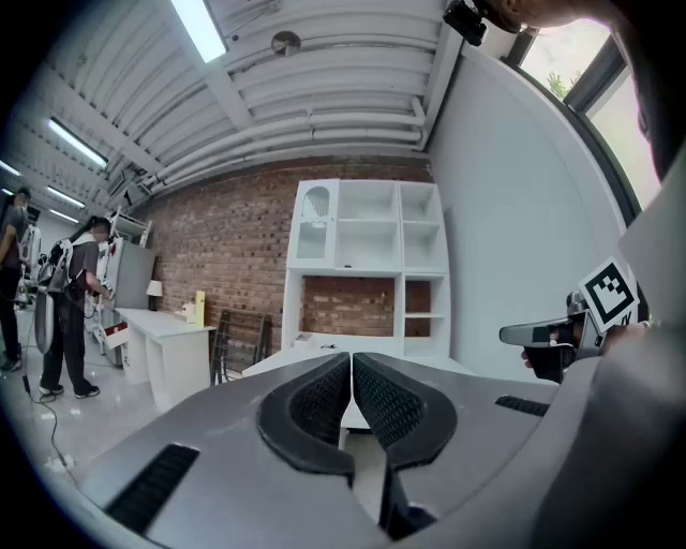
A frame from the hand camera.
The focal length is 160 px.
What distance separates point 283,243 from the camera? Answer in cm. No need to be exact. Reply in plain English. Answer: 134 cm.
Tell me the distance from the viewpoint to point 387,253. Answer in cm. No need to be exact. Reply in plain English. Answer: 119 cm or so.
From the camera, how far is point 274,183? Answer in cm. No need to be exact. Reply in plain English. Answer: 147 cm from the camera.
